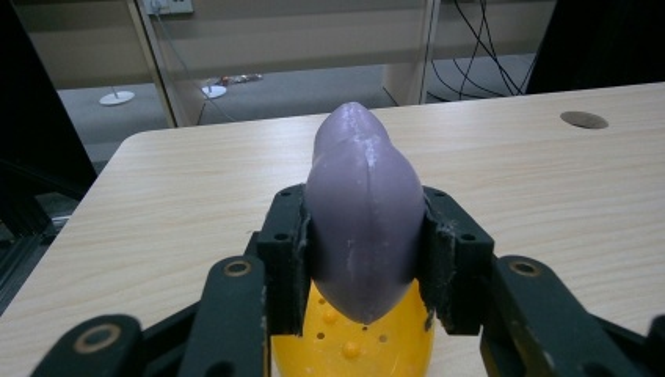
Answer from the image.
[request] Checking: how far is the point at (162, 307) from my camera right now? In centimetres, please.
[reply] It's 21.5 centimeters away.
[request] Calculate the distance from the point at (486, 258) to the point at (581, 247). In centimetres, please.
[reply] roughly 24.1 centimeters
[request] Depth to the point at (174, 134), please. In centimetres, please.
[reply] About 40.8 centimeters from the camera.
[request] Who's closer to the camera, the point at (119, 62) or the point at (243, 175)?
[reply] I'd say the point at (243, 175).
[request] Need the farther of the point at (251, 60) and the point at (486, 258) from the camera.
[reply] The point at (251, 60) is more distant.
